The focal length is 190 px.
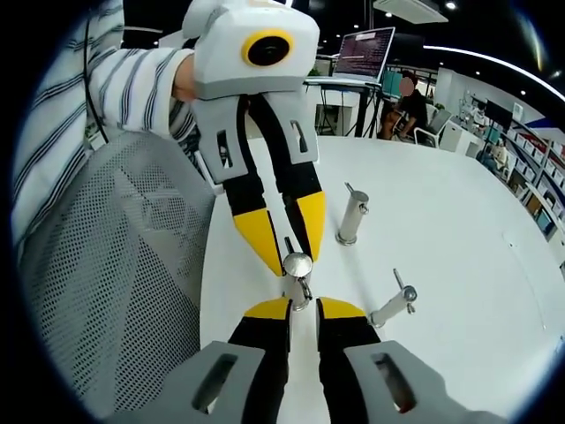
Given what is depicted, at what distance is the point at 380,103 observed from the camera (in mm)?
1614

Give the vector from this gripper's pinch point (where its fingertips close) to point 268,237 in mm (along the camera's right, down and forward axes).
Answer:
(-19, -49, -15)

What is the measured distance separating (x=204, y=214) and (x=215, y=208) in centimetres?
2.1

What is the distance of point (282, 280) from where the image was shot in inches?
7.02

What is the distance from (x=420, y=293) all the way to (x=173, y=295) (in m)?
0.28

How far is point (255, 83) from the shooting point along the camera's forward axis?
95 mm

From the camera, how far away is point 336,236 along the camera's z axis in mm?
221

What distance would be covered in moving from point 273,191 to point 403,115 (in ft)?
7.32

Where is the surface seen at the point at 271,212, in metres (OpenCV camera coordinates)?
(-0.030, -0.005, 0.251)

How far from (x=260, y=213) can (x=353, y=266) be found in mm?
132

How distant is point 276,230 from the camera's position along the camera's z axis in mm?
229

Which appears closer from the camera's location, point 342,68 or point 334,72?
point 342,68

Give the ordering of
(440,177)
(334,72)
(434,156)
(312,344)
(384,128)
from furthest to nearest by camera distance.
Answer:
1. (384,128)
2. (334,72)
3. (434,156)
4. (440,177)
5. (312,344)

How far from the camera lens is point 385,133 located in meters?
1.88

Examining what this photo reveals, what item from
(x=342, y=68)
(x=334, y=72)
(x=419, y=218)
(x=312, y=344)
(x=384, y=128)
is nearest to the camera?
(x=312, y=344)

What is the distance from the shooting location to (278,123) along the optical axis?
4.64 inches

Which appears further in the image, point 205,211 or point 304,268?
point 205,211

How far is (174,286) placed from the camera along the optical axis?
0.17 metres

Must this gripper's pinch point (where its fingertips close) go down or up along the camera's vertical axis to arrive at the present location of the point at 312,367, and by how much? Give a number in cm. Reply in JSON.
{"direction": "down", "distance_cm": 6.3}

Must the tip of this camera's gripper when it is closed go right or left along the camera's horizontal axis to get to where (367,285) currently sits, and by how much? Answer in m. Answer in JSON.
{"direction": "right", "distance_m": 0.073}

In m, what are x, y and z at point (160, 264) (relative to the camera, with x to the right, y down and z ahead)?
(-0.147, 0.053, 0.162)

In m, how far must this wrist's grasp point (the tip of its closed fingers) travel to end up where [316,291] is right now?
0.05

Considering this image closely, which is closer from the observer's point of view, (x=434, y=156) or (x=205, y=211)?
(x=205, y=211)

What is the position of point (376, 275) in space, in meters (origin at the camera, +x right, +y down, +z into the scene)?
(0.090, 0.064, 0.183)

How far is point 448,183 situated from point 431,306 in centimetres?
37.1

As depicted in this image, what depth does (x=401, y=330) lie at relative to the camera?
0.13 m

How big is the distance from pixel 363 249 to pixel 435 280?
0.11 m
